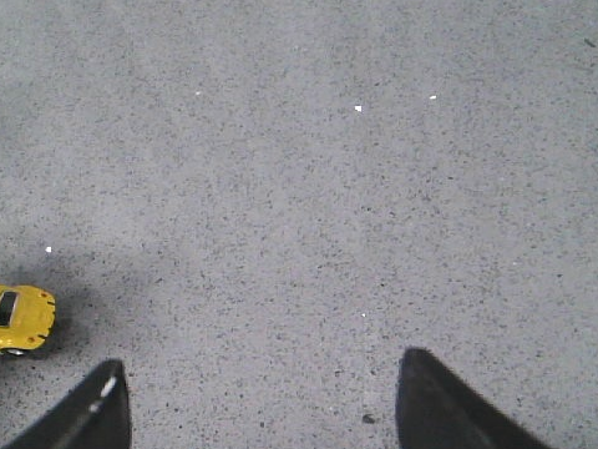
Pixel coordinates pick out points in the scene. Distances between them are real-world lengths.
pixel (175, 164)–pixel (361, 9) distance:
219 millimeters
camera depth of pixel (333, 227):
436 millimeters
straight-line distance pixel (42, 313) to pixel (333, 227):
208 millimeters
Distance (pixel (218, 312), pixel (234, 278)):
27 millimeters
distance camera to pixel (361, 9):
555 millimeters
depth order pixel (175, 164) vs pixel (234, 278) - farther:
pixel (175, 164)
